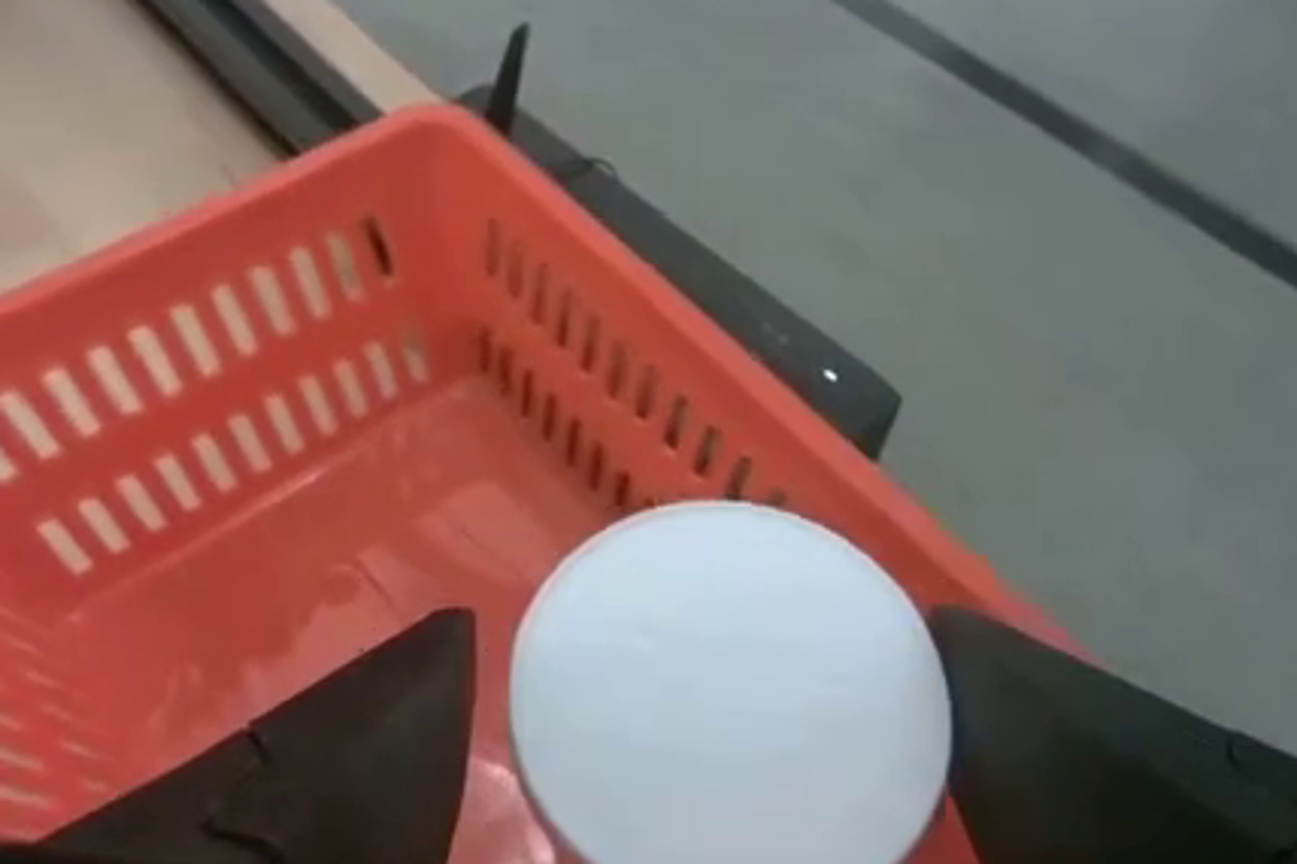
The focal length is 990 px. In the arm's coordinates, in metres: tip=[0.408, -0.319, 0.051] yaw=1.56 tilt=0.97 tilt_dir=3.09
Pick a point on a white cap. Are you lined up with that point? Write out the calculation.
White cap: pixel (731, 704)
Where the gripper would land if lowered straight down: (704, 644)
Offset right in the image: about 0.001 m
Offset up in the image: about -0.011 m
Image right, in the arm's axes = (cos(yaw), sin(yaw)) = (cos(1.56), sin(1.56)) = (0.011, 1.000)
Image up, in the arm's axes = (-sin(yaw), cos(yaw)) = (-1.000, 0.011)
Move = offset right * image right + offset up * image up = 0.001 * (0.011, 1.000) + (-0.011) * (-1.000, 0.011) = (0.011, 0.001) m
Goal = tip + move = (0.408, -0.319) + (0.011, 0.001) = (0.419, -0.318) m
Length of the move = sqrt(0.011^2 + 0.001^2) = 0.011 m
Lined up (within 0.02 m)? 0.011 < 0.02, so yes
